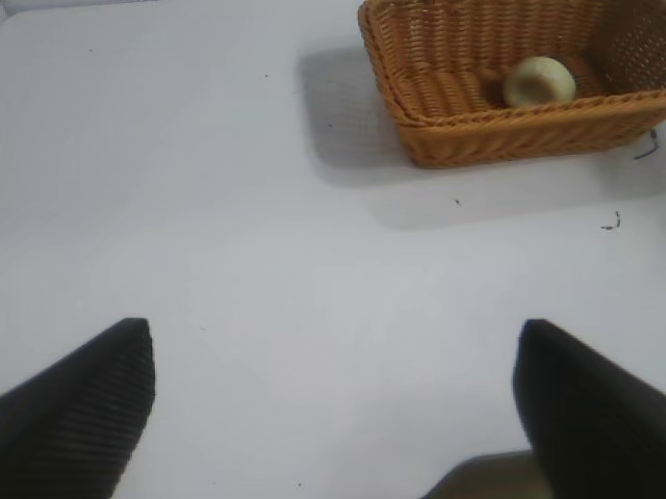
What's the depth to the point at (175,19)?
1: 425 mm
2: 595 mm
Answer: 2
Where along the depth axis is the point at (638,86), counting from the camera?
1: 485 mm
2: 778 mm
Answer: 1
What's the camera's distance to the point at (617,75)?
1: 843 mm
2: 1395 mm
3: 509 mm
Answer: 3
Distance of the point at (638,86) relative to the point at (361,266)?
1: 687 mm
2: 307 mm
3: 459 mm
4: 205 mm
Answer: 2
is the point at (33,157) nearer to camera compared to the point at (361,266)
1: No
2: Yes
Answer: 1
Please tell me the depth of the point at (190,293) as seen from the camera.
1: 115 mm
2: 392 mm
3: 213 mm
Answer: 2
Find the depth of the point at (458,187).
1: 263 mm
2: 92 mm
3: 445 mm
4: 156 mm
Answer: 3
